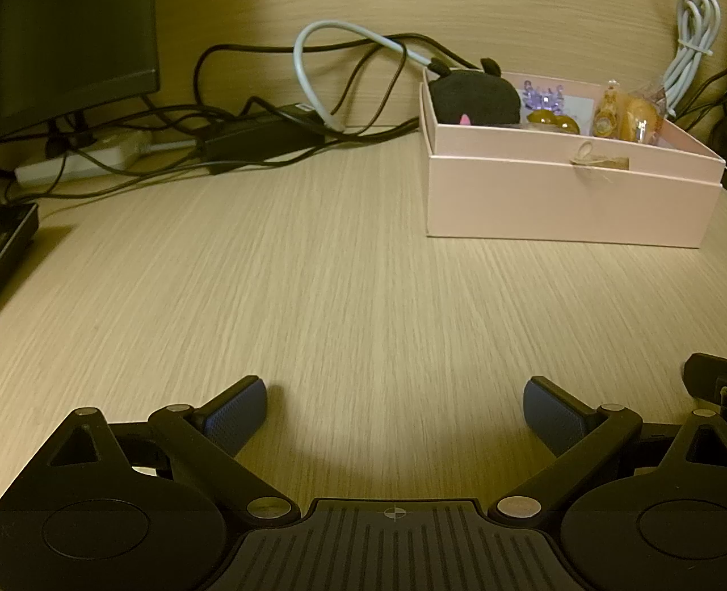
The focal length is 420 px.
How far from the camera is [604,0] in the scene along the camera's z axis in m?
0.302

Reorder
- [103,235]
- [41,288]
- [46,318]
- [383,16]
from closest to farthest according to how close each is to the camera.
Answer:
[46,318]
[41,288]
[103,235]
[383,16]

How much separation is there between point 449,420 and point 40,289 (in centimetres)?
27.1

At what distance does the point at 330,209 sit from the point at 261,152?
11.8cm

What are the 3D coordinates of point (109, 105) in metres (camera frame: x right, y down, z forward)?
(-0.287, -0.206, 0.382)

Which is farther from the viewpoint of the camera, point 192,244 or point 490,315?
point 192,244

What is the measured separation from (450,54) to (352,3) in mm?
107

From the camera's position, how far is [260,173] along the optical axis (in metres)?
0.334

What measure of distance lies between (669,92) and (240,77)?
0.450m

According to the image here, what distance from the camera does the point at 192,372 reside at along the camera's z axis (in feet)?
0.593

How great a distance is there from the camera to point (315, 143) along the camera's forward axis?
0.371 m

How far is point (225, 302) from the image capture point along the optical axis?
0.216 meters

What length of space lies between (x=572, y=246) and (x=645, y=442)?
7.19 inches

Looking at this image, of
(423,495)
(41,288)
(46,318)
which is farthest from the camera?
(41,288)

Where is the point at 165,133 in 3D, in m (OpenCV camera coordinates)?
(-0.216, -0.171, 0.404)

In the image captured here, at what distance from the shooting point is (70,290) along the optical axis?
0.751 feet

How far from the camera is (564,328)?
0.189 metres

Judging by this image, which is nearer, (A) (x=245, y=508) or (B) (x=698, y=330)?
(A) (x=245, y=508)

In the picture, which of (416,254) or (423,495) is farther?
(416,254)

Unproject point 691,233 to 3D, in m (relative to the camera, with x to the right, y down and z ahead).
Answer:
(0.216, -0.039, 0.220)

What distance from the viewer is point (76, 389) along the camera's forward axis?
0.172m

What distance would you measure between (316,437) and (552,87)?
0.360 metres

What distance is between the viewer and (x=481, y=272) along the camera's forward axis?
0.736 ft
